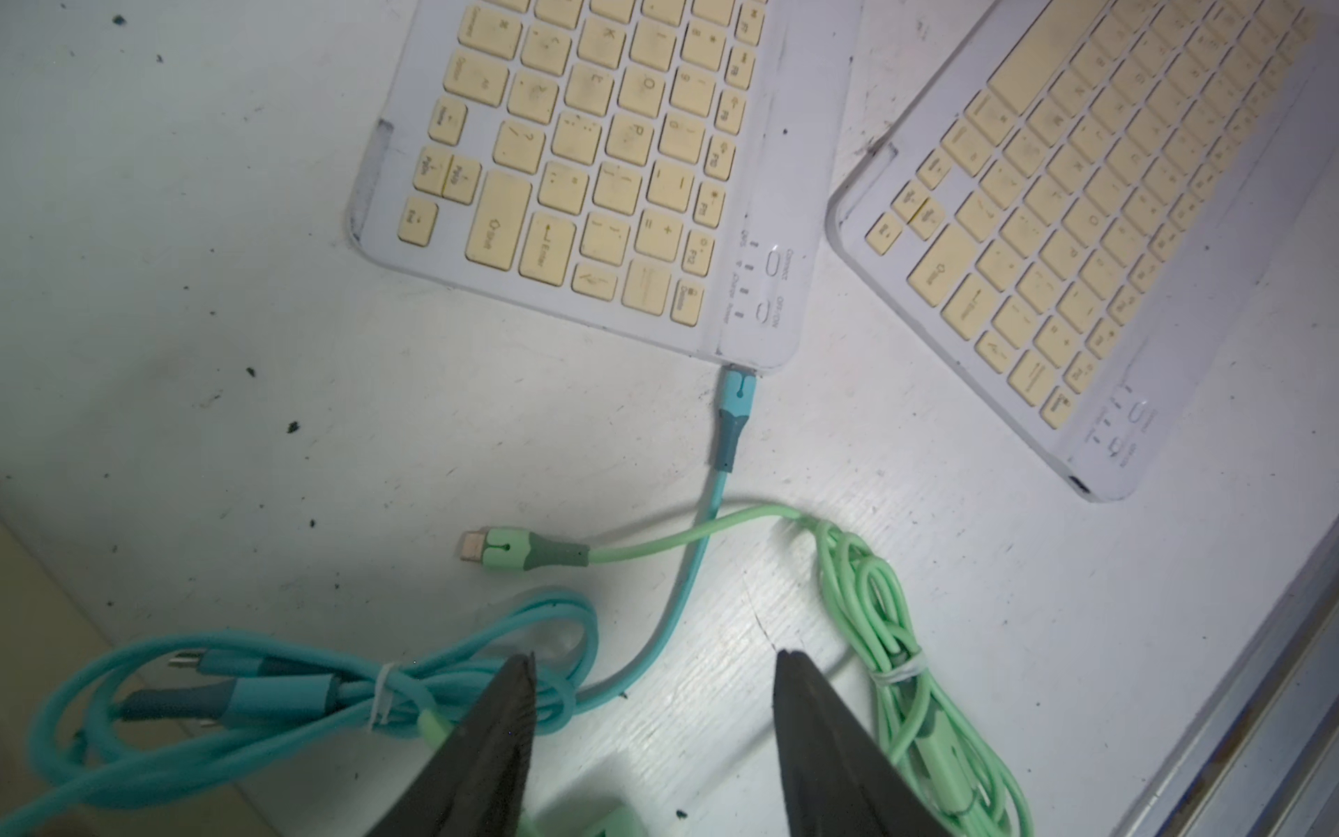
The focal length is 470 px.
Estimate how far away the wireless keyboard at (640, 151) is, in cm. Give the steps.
True size: about 15.0 cm
Edge pixels: (387, 102), (828, 188)
Apparent size = sqrt((828 - 387)^2 + (188 - 102)^2) = 449 px
Depth = focal length * true size / apparent size = 470 * 15.0 / 449 = 15.7 cm
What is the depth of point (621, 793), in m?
0.144
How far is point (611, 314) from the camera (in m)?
0.155
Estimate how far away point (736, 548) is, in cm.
15.5
